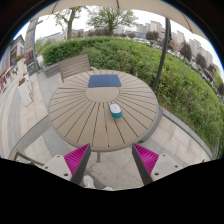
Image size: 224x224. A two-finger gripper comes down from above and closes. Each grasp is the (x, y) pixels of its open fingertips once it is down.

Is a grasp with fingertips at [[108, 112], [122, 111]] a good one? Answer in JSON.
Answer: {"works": true}

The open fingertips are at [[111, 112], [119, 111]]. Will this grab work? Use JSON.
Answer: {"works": false, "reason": "too_narrow"}

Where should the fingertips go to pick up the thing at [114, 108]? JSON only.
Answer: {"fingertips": [[108, 114], [123, 112]]}

